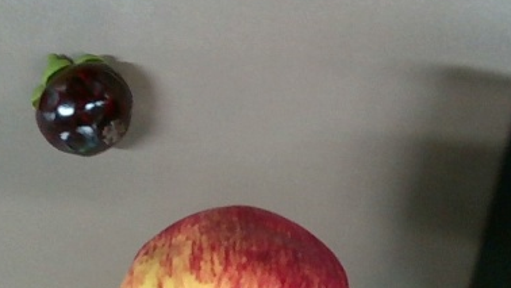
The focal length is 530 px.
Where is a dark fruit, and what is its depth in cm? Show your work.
Location: (81, 103)
Opposite edges: (34, 105), (131, 105)
Size in the image = 131 − 34 = 97 px
Physical size ≈ 5.9 cm
Distance = focal length × physical size / size in the image = 530 × 5.9 / 97 = 32.2 cm
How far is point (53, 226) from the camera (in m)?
0.394
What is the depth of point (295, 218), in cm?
38.1
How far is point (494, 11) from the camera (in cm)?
33.6
